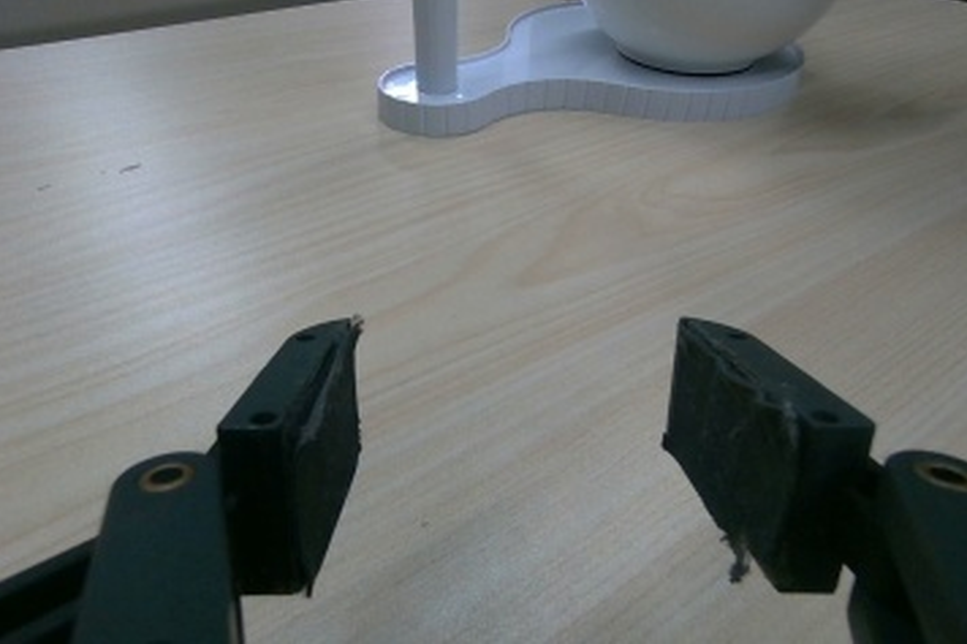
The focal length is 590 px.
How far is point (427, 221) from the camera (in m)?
0.22
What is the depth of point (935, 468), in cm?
6.4
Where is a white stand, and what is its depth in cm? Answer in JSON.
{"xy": [558, 66], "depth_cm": 30.6}
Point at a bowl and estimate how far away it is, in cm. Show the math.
Position in the image: (680, 31)
Edge pixels: (604, 32), (805, 32)
Size in pixels = 805 - 604 = 201 px
Actual size ≈ 9.4 cm
Depth = focal length * actual size / size in pixels = 590 * 9.4 / 201 = 27.6 cm
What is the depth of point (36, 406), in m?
0.15
